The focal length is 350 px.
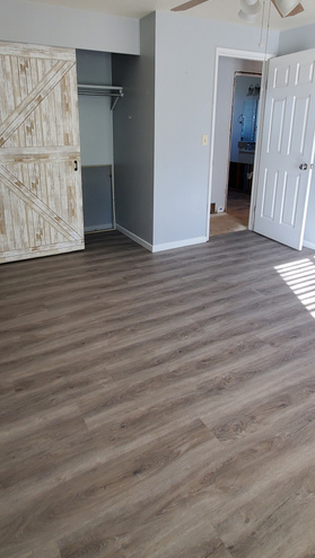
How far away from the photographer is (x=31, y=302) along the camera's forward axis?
3006 millimetres

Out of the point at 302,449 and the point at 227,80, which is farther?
the point at 227,80

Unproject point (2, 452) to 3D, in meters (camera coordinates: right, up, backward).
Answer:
(-0.72, -0.79, -1.73)

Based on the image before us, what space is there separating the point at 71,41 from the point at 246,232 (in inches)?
126

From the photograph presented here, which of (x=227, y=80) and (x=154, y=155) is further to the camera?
(x=227, y=80)

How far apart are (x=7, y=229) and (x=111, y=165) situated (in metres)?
1.74

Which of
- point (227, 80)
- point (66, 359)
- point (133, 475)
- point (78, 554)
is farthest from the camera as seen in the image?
point (227, 80)

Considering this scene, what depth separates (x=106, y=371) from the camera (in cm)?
224

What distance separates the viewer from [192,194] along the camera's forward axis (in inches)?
163

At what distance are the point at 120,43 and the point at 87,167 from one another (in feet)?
5.27

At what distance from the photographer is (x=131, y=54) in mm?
3604

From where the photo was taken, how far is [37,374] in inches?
87.1

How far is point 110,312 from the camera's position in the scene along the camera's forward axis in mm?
2877

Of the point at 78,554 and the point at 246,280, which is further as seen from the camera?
the point at 246,280

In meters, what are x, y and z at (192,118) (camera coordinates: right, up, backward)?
(0.40, 1.84, -3.77)

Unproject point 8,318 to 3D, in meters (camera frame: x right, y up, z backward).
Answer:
(-1.18, -0.29, -2.78)

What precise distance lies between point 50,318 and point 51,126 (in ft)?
6.83

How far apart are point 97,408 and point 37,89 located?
3074 mm

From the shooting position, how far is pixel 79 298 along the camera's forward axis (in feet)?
10.2

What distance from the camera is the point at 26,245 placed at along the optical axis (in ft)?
12.6

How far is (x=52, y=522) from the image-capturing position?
1468 millimetres

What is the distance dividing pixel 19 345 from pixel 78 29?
3053mm

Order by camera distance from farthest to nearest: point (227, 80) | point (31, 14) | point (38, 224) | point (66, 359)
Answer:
point (227, 80) > point (38, 224) > point (31, 14) > point (66, 359)
